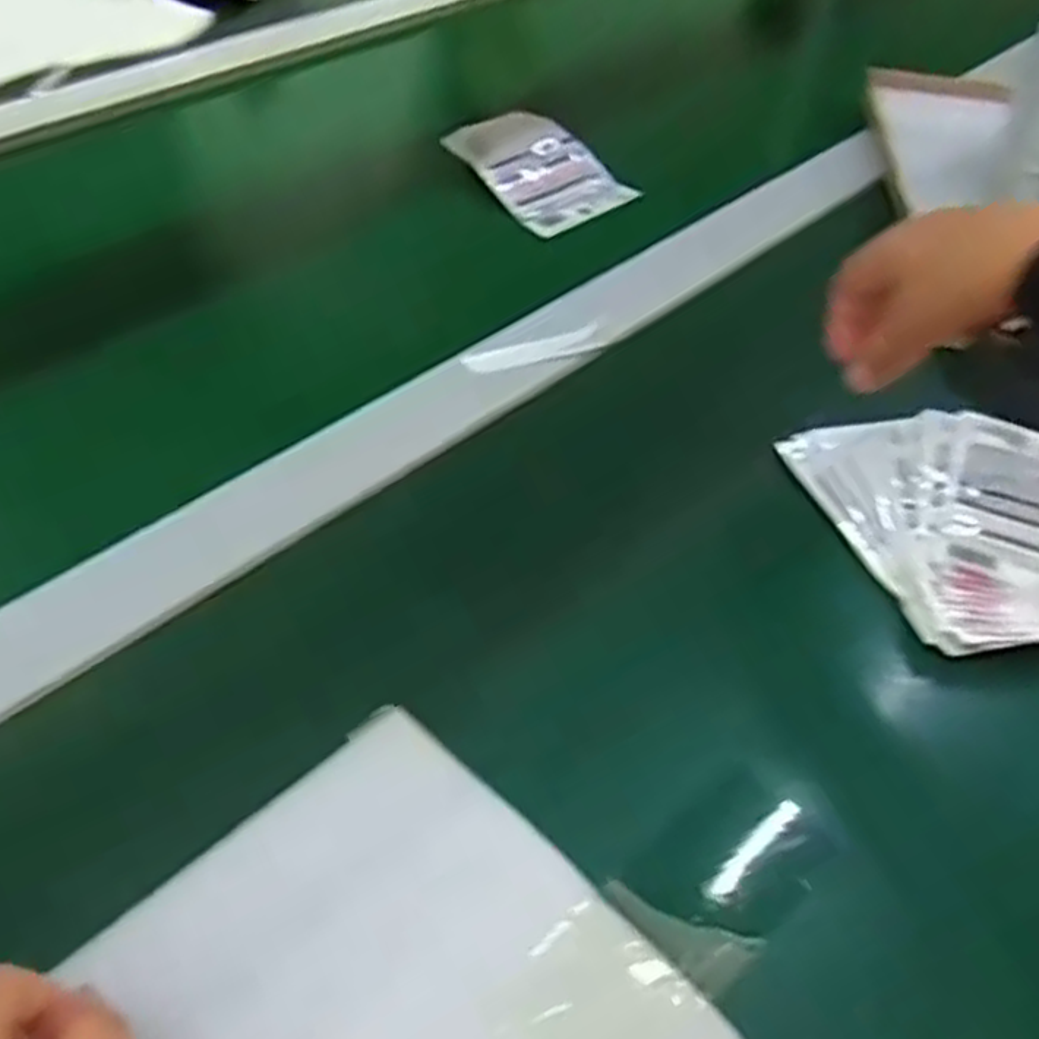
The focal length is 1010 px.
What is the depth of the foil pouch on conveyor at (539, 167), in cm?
76.7
